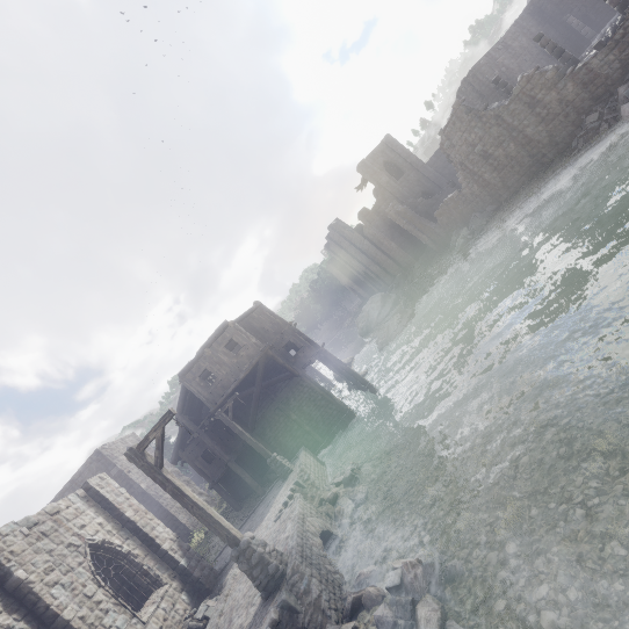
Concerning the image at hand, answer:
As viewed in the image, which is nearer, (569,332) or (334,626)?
(334,626)

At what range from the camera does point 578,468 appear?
625cm

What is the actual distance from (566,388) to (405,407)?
9319 mm

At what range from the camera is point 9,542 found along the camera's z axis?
37.0 feet

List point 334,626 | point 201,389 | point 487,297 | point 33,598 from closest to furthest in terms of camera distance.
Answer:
1. point 334,626
2. point 33,598
3. point 487,297
4. point 201,389

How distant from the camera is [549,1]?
104 ft

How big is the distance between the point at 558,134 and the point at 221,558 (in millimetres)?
29515

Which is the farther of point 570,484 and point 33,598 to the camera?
point 33,598

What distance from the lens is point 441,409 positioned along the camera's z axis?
1329 cm

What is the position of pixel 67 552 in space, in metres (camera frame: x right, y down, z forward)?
(-7.95, 7.72, 12.73)

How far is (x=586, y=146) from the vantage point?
18577mm

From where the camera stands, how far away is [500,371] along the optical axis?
37.6 feet

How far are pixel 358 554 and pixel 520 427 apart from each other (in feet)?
18.7

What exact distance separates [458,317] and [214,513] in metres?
16.1

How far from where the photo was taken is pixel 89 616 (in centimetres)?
1100

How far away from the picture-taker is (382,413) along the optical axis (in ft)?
63.6

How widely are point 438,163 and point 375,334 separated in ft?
74.8

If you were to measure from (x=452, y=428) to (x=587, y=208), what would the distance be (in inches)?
446

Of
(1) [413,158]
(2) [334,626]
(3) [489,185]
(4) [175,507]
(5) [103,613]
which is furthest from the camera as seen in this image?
(1) [413,158]

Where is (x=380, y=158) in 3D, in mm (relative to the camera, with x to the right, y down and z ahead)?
(8206, -19283, 44926)

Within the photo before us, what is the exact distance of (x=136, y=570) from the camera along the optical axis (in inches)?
563

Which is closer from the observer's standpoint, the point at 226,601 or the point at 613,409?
the point at 613,409

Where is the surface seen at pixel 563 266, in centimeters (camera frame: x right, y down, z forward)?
(917, -179, 1308)
